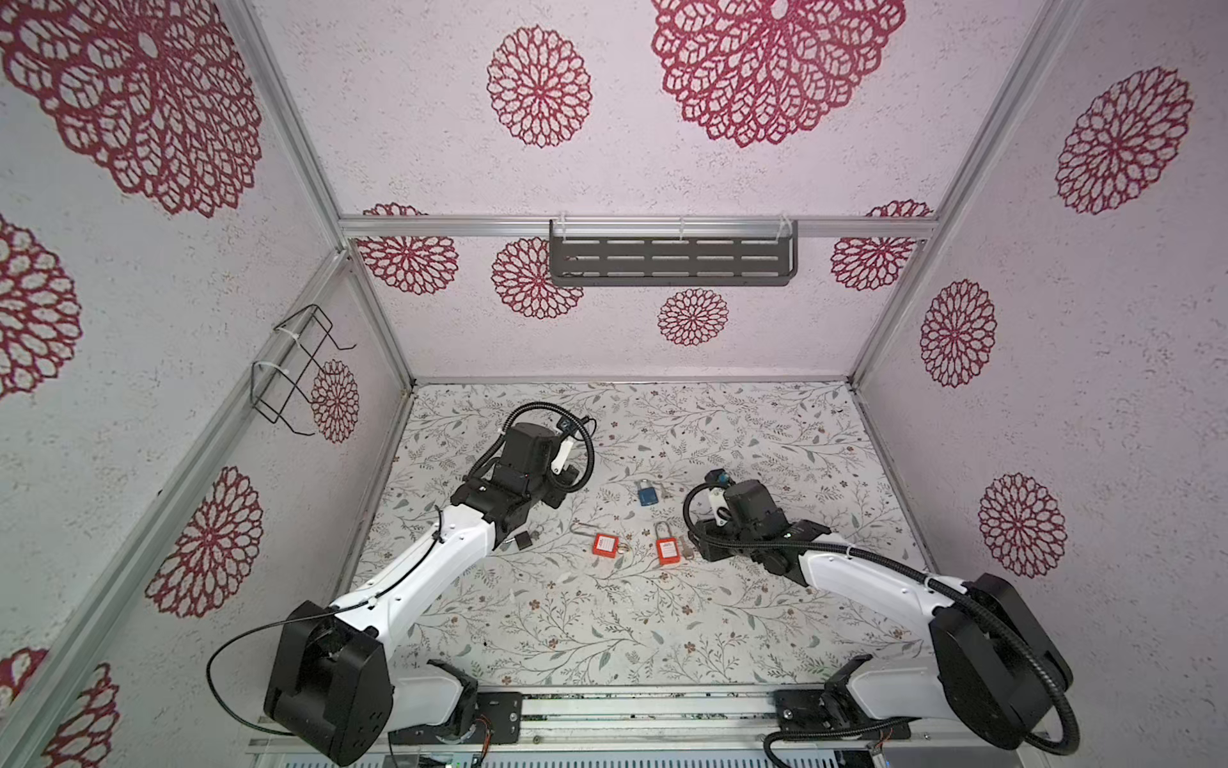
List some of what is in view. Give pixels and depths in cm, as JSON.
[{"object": "blue padlock", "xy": [648, 498], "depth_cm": 100.7}, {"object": "aluminium base rail", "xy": [751, 713], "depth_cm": 77.6}]
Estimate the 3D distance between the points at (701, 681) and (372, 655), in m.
0.578
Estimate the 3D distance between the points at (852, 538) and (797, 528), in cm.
38.8
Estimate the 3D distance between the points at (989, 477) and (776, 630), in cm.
47.8
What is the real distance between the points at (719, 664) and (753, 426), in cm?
54.9
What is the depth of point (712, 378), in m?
1.268
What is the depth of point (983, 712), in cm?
43.7
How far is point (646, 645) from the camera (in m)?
0.831
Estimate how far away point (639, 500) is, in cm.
100.8
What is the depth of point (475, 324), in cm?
114.3
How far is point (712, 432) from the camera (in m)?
1.134
